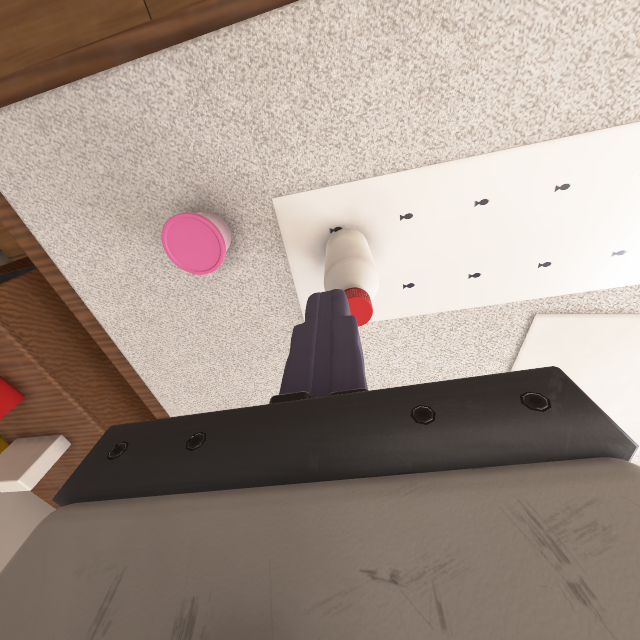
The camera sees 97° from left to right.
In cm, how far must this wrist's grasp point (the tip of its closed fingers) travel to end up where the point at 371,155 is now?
36.0

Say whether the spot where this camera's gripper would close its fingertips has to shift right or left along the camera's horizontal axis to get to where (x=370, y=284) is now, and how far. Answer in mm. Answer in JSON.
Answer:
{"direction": "right", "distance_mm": 55}

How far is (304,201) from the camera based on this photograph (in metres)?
0.45

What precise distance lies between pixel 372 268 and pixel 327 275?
0.06m

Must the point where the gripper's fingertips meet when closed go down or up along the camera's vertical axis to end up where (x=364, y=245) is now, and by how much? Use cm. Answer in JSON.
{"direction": "up", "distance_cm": 10.0}

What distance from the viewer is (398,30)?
0.34 meters

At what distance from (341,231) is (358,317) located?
0.674 ft

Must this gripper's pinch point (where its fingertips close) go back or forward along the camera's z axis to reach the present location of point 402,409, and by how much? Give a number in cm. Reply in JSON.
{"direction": "back", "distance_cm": 9.4}

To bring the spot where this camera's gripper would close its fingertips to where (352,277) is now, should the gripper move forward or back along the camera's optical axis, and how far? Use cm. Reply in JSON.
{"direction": "forward", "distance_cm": 17.6}

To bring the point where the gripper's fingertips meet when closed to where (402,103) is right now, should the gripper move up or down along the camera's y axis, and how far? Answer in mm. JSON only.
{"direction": "up", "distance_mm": 287}

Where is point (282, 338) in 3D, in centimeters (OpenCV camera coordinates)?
(-8.0, 3.9, 59.8)

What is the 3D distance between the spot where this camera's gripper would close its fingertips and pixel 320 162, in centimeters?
35.5

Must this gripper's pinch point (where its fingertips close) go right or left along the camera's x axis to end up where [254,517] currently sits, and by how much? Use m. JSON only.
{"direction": "left", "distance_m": 0.016}

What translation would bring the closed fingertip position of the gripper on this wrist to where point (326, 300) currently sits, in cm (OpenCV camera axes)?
(-0.2, -0.2, -1.5)

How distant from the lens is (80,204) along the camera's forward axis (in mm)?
469

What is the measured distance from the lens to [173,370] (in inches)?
25.95

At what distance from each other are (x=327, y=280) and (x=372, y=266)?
5.8 cm

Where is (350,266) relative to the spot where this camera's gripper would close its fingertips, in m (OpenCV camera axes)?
(0.031, -0.057, 0.184)

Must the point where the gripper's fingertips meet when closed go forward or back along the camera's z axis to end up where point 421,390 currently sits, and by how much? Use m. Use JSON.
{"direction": "back", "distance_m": 0.091}

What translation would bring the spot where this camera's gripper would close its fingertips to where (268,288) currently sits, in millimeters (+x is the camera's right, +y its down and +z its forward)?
(-104, -53, 384)
